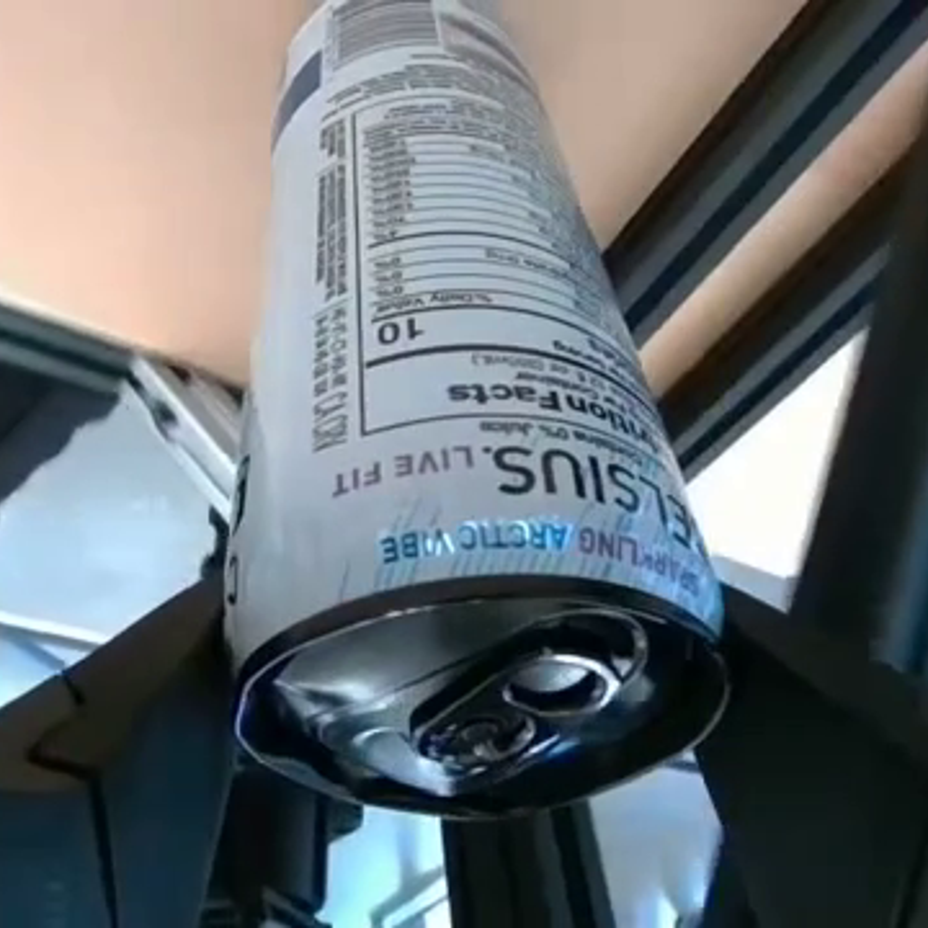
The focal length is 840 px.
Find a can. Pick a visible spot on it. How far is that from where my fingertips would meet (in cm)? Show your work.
Where the fingertips would meet: pixel (466, 610), depth ≈ 10.9 cm
Can: pixel (473, 604), depth ≈ 7.1 cm
Forward = object depth − fingertip depth = 7.1 − 10.9 = -3.8 cm
Right of the fingertips ≈ -0.3 cm
Down from the fingertips ≈ -0.7 cm
Straight-line distance = √(forward² + right² + down²) = √((-3.8)² + (-0.3)² + (-0.7)²) = 3.9 cm
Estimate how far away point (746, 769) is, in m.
0.09
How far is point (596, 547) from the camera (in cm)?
7.5
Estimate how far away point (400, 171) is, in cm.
10.7
